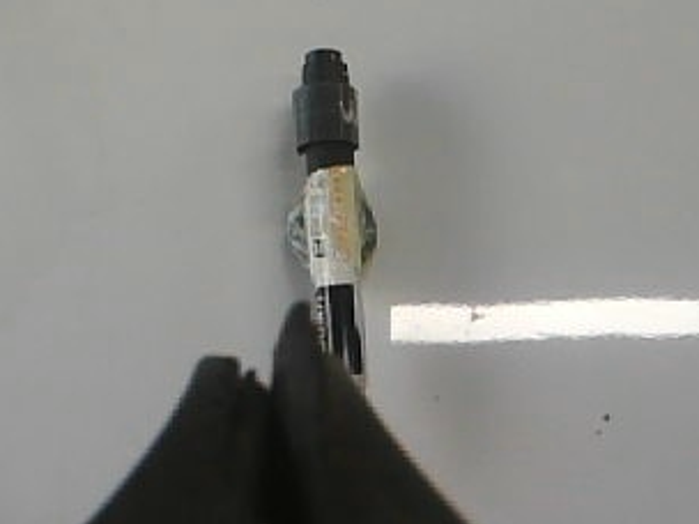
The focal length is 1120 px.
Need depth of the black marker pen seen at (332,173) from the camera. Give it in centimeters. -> 36.2 cm
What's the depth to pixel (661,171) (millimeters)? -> 392 mm
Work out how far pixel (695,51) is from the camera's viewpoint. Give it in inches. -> 15.7 in
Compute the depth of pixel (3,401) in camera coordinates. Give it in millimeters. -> 373 mm
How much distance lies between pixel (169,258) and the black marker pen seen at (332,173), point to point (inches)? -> 2.6 in
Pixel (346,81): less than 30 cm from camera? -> no
